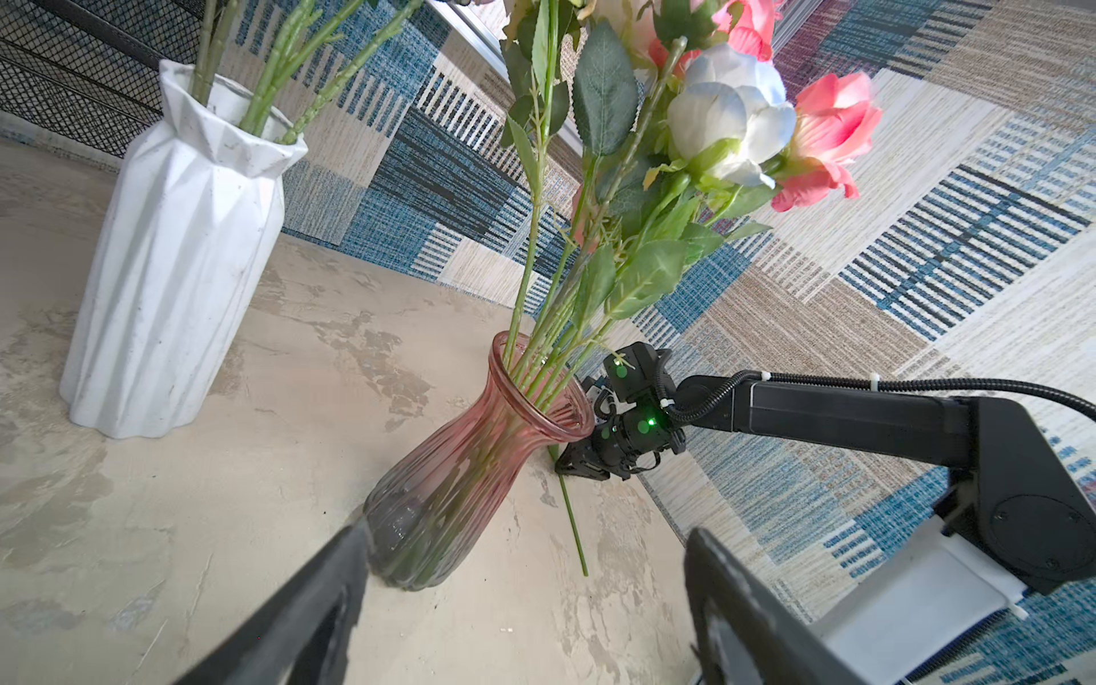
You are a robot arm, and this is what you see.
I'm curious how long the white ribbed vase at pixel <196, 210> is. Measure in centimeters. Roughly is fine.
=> 25 cm or so.
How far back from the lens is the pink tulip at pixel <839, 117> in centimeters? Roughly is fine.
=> Looks like 26 cm.
